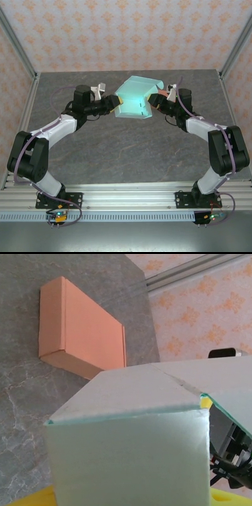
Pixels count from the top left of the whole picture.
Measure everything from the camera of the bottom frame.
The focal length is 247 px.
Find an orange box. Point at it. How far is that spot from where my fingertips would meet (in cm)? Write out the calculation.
Where the fingertips would meet: at (141, 495), depth ≈ 9.4 cm
Orange box: at (82, 329), depth ≈ 33.0 cm
Ahead = object depth - fingertip depth = 33.0 - 9.4 = 23.6 cm
Right of the fingertips ≈ -7.7 cm
Down from the fingertips ≈ -13.6 cm
Total distance = √(ahead² + right² + down²) = √(23.6² + (-7.7)² + (-13.6)²) = 28.3 cm
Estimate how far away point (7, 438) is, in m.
0.256
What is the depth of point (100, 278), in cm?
47.6
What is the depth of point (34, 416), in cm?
29.1
